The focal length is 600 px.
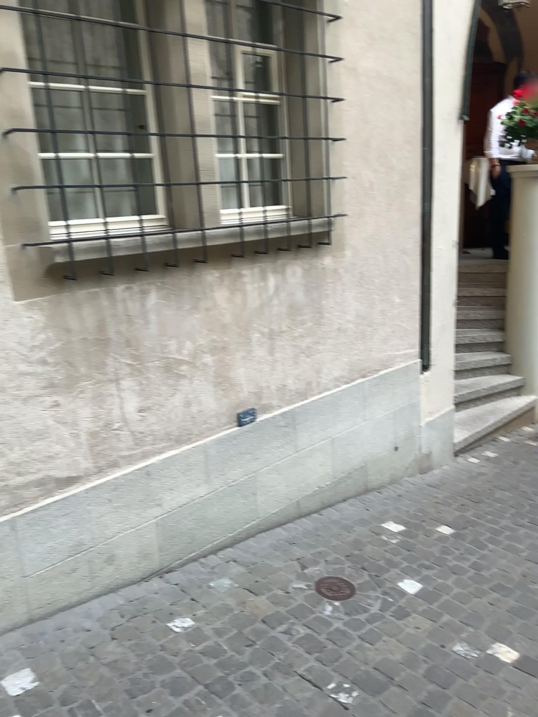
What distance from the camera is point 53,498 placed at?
7.77 ft

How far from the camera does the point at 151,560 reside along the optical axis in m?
2.76

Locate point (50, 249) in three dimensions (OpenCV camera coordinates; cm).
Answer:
(-81, -38, 221)

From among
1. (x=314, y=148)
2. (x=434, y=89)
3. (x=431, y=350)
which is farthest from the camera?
(x=431, y=350)

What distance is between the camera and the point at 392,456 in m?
3.99

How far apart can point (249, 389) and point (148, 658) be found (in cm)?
131

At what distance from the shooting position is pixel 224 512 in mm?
3018

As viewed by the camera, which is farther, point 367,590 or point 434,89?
point 434,89

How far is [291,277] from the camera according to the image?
3127 millimetres

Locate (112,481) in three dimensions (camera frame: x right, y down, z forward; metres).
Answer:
(-0.67, 0.56, 2.54)

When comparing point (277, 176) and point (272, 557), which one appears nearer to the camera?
point (272, 557)

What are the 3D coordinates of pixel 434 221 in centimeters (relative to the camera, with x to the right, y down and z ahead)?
(110, -86, 394)

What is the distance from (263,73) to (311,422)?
1875 mm

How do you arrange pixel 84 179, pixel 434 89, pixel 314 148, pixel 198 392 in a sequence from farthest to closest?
pixel 434 89 > pixel 314 148 > pixel 198 392 > pixel 84 179

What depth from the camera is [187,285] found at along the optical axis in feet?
8.82

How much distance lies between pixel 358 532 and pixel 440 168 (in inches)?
92.6

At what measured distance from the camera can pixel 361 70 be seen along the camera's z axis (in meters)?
3.21

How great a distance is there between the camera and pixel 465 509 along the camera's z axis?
12.0 feet

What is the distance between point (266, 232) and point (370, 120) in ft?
3.22

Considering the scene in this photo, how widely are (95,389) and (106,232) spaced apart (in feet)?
2.09

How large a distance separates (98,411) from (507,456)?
3402 mm

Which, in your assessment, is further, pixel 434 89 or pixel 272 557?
pixel 434 89

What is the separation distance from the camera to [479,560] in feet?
10.1
